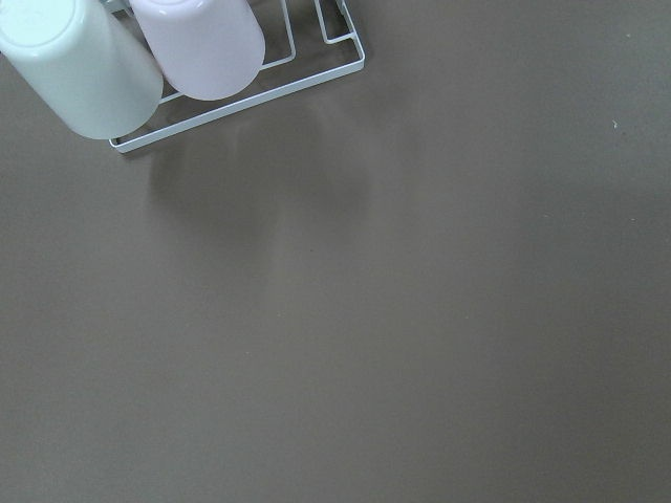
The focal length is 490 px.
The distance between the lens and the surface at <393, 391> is 15.6 in.
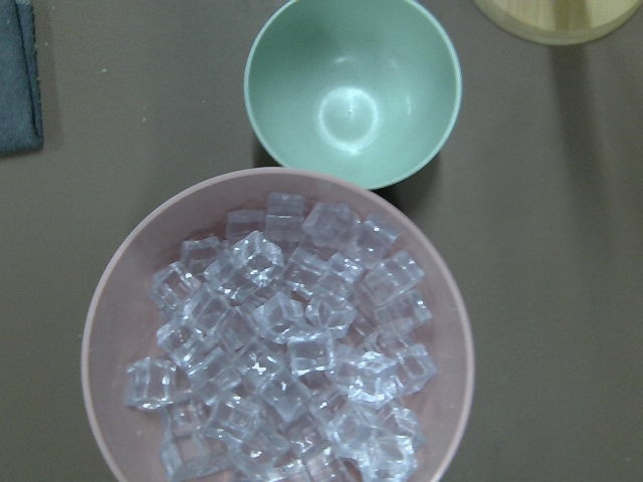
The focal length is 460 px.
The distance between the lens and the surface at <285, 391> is 10.6 in.
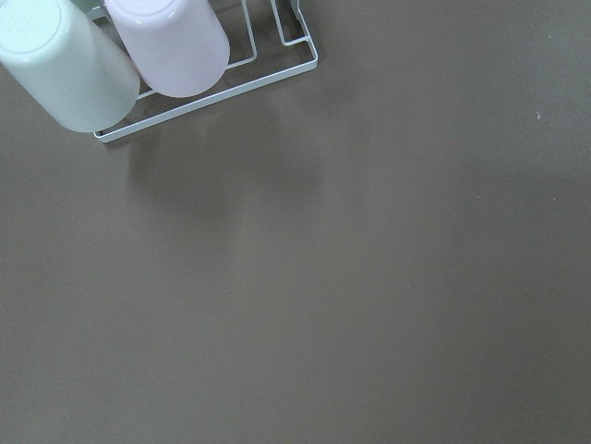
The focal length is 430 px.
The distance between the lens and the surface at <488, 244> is 16.1 in.
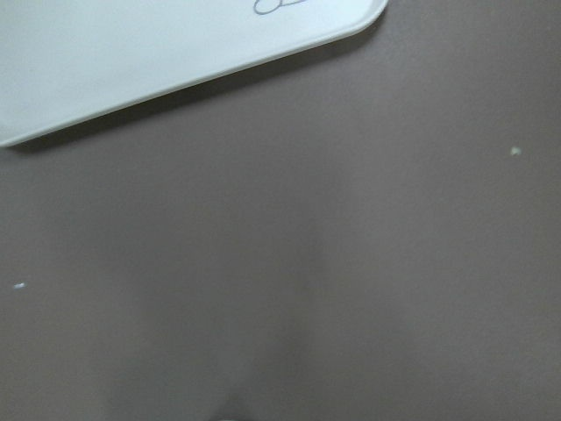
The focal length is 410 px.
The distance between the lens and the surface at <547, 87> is 9.7 in.
